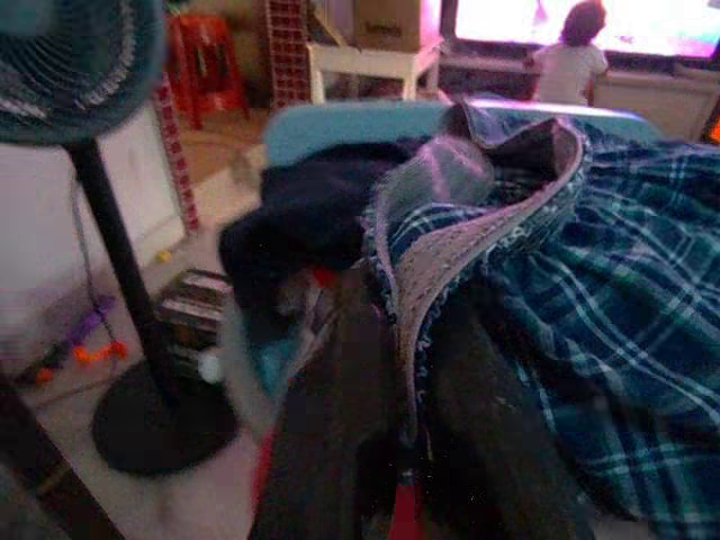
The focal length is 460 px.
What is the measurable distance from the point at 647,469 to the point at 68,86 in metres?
0.57

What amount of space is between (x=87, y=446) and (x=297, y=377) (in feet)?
3.16

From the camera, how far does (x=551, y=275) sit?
12.3 cm

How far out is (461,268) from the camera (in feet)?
0.24

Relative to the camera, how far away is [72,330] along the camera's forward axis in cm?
103.1

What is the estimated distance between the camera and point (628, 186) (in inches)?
7.52

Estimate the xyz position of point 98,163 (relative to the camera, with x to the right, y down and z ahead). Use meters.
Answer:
(-0.351, -0.141, 0.602)

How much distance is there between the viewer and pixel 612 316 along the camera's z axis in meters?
0.12

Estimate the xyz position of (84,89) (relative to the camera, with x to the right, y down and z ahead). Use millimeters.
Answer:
(-294, -190, 479)

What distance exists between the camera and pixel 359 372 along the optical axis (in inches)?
2.37

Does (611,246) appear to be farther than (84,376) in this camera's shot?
No

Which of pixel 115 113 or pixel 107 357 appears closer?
pixel 115 113

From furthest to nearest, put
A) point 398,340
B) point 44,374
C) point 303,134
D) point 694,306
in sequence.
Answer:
point 44,374 → point 303,134 → point 694,306 → point 398,340

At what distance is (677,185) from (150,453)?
34.82 inches

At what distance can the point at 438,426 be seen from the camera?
0.06 m

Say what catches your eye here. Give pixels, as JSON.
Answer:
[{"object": "person", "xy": [567, 62]}]

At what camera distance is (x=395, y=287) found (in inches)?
2.94

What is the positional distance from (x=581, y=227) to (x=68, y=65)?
52.8cm
